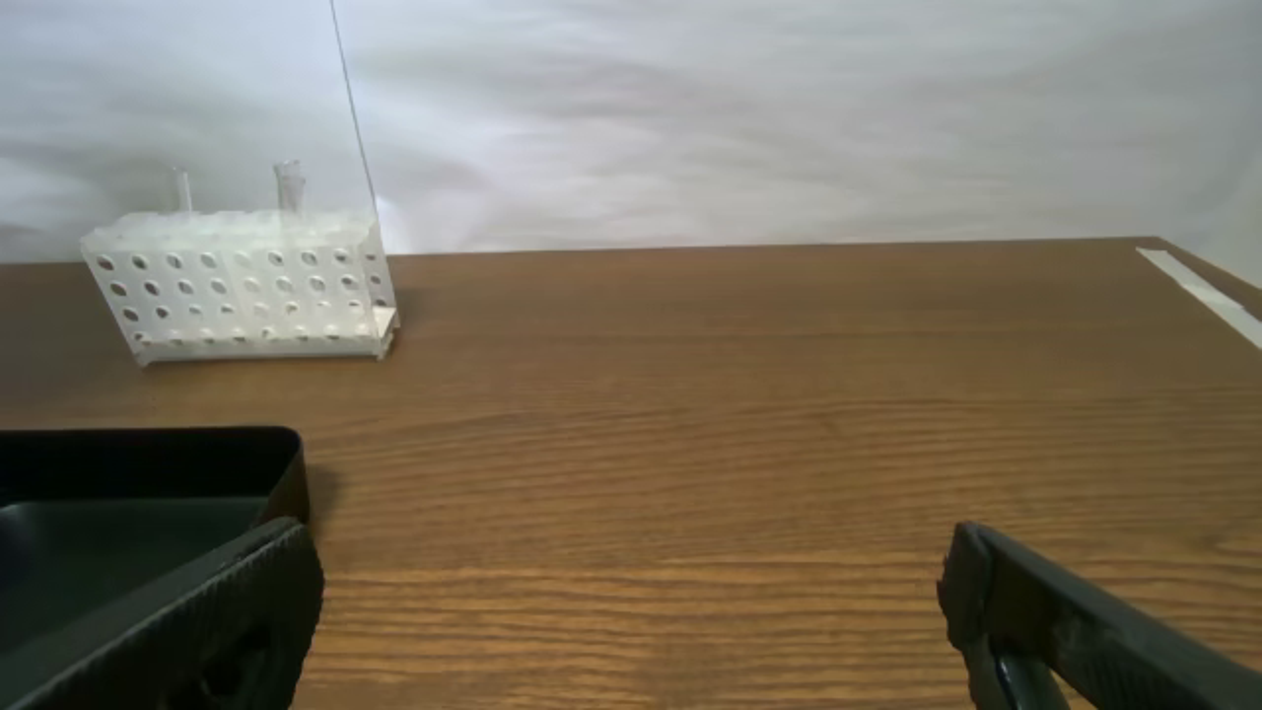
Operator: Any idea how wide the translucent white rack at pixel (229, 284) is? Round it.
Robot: About 10 cm.
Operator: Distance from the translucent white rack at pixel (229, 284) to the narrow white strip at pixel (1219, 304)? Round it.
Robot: About 77 cm.
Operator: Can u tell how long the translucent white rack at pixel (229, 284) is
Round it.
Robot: About 19 cm.
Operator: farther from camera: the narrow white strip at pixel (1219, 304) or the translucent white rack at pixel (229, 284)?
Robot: The narrow white strip.
